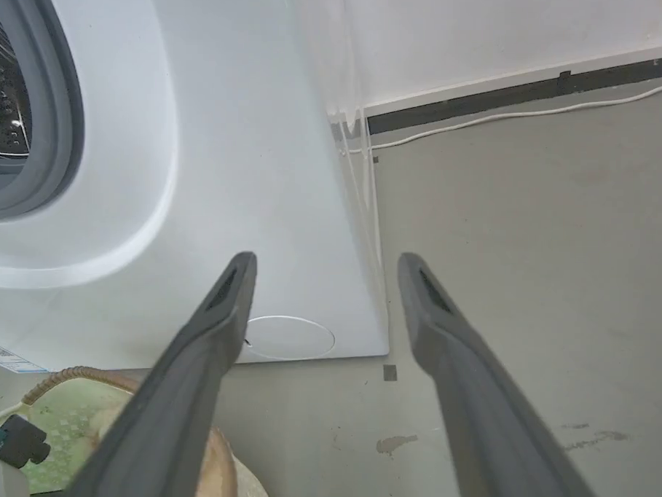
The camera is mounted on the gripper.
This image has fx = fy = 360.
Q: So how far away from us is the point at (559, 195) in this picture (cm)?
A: ~56.9 centimetres
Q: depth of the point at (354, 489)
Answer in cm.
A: ~38.4 centimetres
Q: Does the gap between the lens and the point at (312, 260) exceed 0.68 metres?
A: No
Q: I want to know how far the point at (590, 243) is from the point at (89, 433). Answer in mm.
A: ~687 millimetres
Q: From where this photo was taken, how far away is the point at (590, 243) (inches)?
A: ~19.9 inches
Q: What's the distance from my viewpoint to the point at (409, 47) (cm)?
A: ~66.8 centimetres
